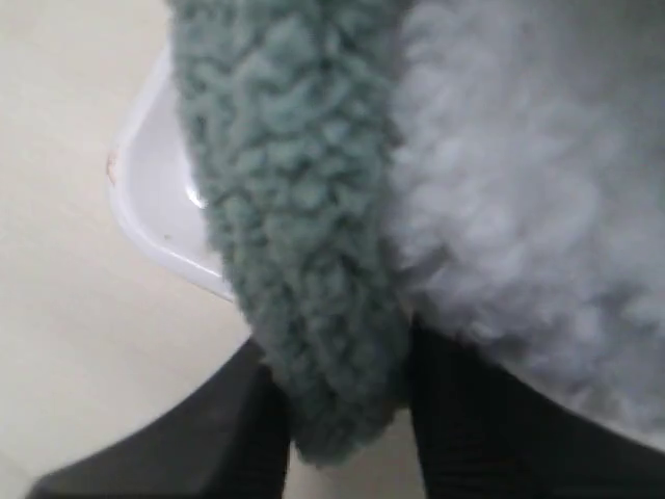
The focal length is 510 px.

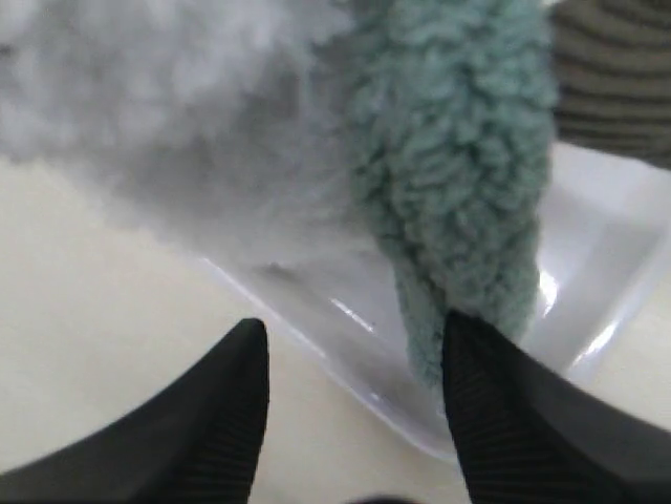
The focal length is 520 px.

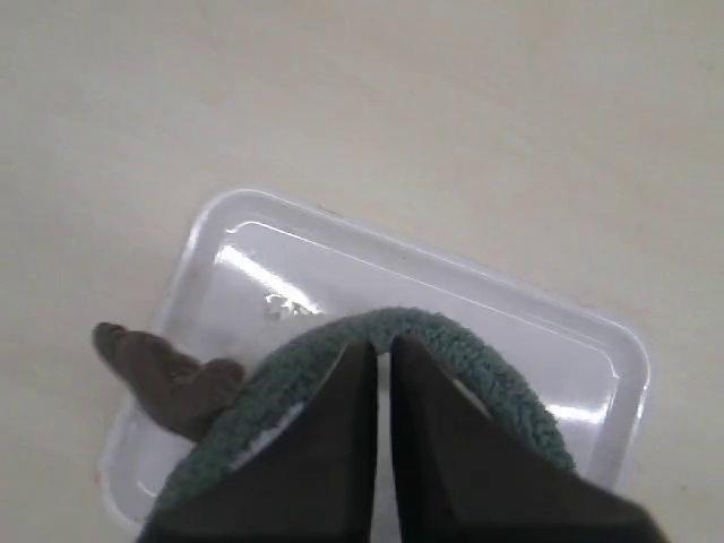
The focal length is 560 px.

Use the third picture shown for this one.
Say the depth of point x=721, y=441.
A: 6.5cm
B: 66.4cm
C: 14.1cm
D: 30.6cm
D
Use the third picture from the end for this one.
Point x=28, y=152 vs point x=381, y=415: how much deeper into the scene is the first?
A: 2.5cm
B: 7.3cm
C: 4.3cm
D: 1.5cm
B
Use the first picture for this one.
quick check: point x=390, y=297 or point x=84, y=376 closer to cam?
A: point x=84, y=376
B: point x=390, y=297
B
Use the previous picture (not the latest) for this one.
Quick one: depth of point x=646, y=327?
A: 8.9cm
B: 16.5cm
B
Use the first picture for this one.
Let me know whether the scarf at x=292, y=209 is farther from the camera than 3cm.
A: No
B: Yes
B
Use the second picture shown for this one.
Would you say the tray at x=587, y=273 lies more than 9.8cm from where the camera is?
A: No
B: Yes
B
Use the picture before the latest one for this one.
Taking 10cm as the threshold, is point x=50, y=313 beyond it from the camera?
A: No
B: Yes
B
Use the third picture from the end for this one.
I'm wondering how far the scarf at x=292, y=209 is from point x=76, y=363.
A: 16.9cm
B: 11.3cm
B
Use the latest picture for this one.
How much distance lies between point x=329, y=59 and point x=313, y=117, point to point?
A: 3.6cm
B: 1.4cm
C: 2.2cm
A
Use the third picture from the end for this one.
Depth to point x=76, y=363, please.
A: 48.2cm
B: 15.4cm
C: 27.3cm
B
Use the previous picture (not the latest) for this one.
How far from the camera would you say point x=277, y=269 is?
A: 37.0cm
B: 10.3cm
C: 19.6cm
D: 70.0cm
C
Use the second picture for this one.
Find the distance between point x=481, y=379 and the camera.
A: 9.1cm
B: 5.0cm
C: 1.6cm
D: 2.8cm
A
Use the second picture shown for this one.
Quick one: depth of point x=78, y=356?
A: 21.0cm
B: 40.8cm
A
